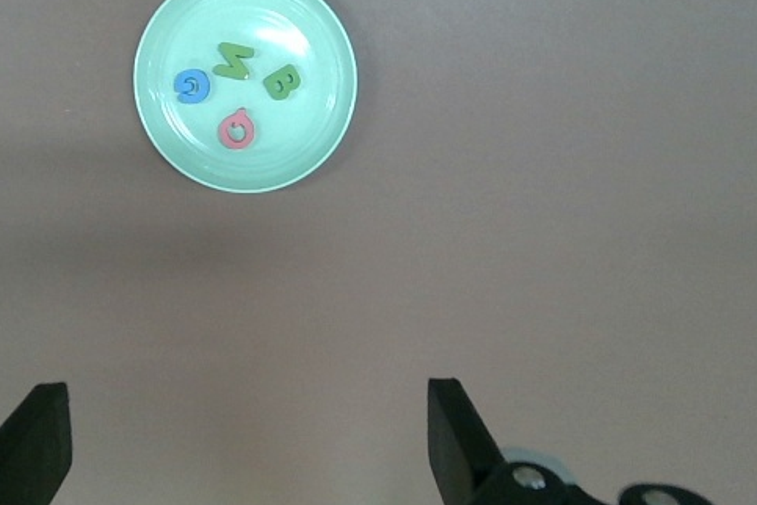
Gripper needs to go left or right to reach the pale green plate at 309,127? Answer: right
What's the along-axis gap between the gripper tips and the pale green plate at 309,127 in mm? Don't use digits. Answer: four hundred eight millimetres
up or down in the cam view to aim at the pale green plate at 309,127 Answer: up
